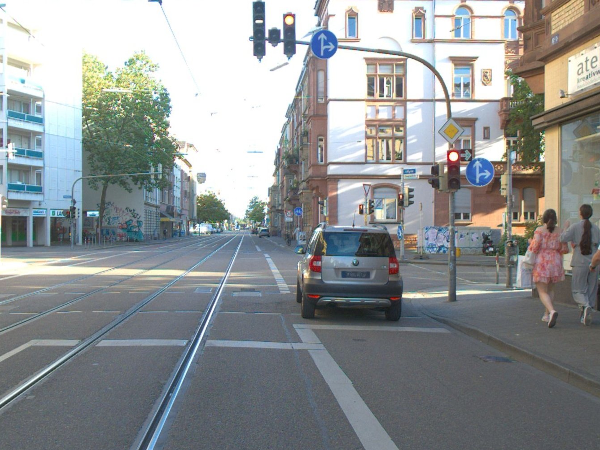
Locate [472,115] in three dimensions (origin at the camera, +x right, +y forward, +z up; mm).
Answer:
(11607, 49184, 7019)

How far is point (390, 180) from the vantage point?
160 feet

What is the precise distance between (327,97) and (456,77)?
1122 cm

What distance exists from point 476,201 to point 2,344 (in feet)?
139

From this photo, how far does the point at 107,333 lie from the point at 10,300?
643 centimetres

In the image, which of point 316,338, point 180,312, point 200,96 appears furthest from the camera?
point 200,96

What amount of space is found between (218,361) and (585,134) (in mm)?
10859

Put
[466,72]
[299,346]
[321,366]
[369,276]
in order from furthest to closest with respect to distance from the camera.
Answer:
[466,72]
[369,276]
[299,346]
[321,366]

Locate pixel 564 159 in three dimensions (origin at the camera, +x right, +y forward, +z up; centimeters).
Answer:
(562, 1556, 133)

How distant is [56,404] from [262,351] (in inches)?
128

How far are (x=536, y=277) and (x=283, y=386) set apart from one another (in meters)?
5.52

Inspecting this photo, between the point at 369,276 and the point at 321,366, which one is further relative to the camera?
the point at 369,276

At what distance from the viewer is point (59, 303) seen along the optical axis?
1550 centimetres

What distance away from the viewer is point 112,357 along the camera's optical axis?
8849 mm

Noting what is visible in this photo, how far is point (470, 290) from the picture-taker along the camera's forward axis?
59.9 feet

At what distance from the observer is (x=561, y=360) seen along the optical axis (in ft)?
28.2

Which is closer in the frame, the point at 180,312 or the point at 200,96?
the point at 180,312

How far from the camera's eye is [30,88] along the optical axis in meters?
59.2

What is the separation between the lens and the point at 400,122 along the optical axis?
4905 cm

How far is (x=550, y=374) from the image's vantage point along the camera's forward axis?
8541mm

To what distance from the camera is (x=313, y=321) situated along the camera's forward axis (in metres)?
12.7

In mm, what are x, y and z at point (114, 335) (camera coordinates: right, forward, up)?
(-2762, 10678, -1564)

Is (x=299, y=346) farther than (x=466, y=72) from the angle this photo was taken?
No
